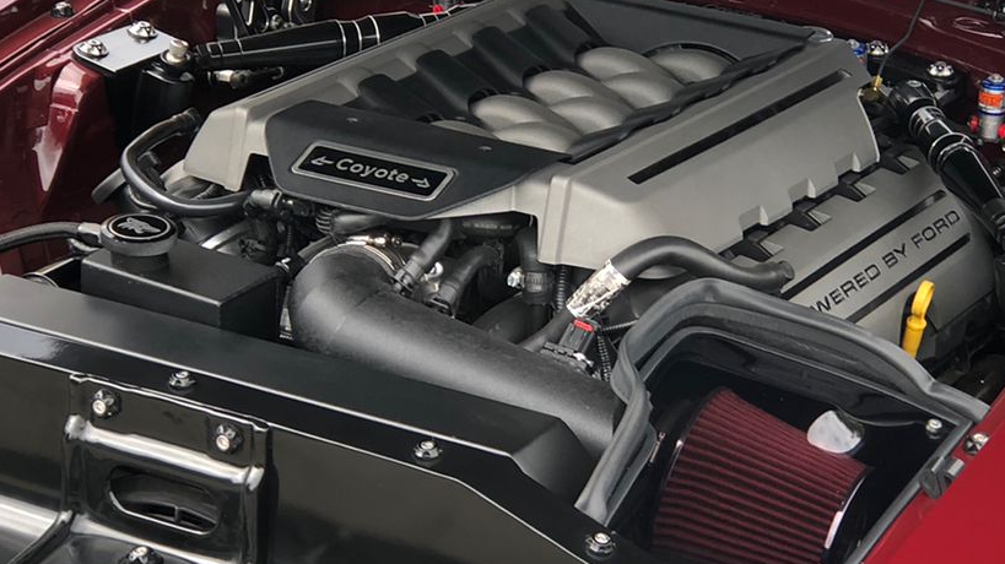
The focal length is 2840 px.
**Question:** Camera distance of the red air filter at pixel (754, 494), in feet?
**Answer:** 7.7 ft

